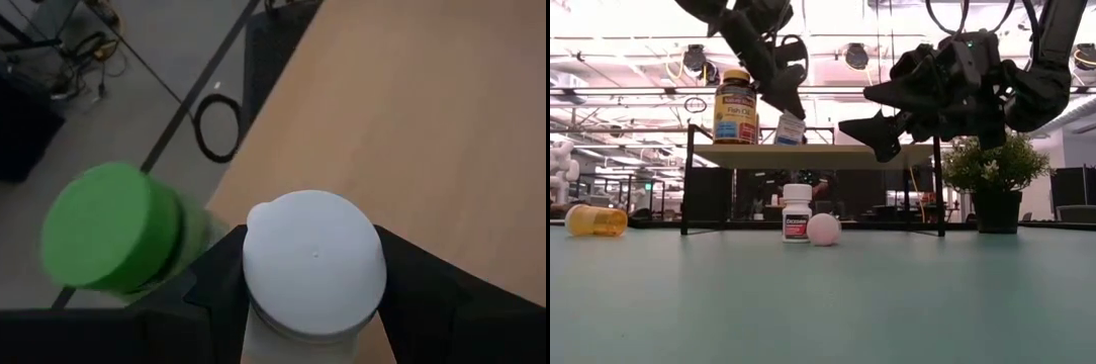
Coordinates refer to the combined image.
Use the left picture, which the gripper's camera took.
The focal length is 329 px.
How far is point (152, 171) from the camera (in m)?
1.62
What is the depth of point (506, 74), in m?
0.19
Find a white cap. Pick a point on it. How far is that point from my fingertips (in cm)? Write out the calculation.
Where the fingertips would meet: at (311, 242), depth ≈ 11.0 cm
White cap: at (313, 265), depth ≈ 8.4 cm
Forward = object depth − fingertip depth = 8.4 − 11.0 = -2.6 cm
Right of the fingertips ≈ -0.2 cm
Down from the fingertips ≈ 0.2 cm
Distance = √(forward² + right² + down²) = √((-2.6)² + (-0.2)² + 0.2²) = 2.6 cm
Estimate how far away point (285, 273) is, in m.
0.08
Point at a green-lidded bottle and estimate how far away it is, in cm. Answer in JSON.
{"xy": [107, 227], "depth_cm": 10.2}
